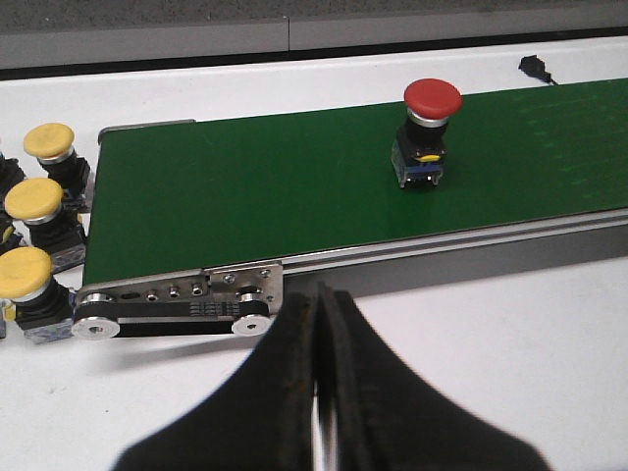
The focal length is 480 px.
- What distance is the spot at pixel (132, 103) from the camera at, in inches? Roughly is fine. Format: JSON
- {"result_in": 21}
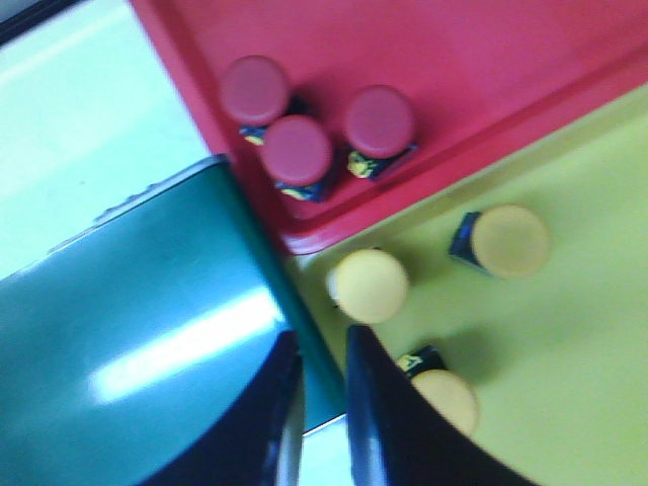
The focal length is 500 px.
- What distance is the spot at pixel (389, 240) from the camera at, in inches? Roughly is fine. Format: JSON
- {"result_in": 13}
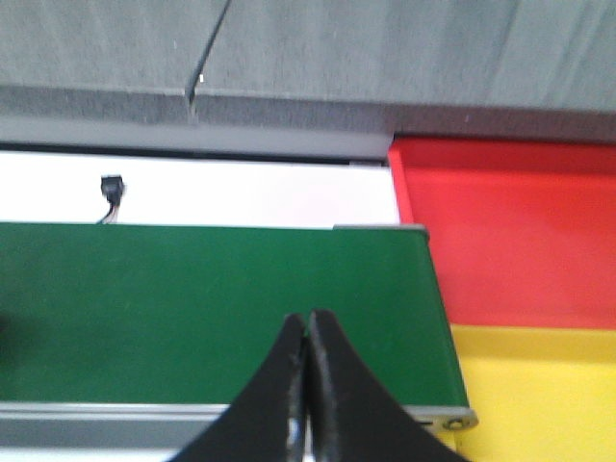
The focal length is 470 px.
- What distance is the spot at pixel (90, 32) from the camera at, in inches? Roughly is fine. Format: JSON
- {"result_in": 22}
